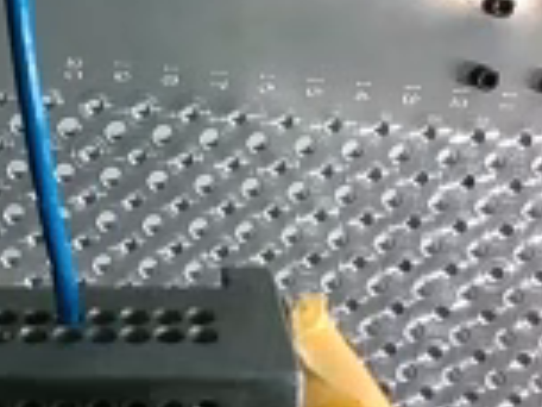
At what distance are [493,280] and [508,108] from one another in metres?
0.08

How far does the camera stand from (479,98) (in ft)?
1.53

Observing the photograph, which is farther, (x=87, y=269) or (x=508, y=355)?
(x=508, y=355)

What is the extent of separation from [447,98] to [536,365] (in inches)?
5.26

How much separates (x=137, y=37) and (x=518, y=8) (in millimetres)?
153

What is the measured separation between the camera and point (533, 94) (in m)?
0.47

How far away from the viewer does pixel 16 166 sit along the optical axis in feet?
1.45

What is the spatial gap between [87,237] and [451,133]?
15.9cm

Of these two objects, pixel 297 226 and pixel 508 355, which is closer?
pixel 297 226

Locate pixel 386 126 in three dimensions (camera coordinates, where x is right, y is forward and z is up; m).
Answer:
(0.047, 0.463, 0.032)

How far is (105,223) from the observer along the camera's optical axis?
0.46 metres

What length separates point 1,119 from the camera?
0.43m

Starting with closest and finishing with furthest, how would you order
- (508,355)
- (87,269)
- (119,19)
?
(119,19) < (87,269) < (508,355)

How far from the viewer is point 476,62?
460mm

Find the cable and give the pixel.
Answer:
(19, 26)

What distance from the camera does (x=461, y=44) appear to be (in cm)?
45.6

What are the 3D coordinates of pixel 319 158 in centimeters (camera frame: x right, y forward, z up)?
(2.0, 46.2, 1.9)

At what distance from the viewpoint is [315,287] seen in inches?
18.95
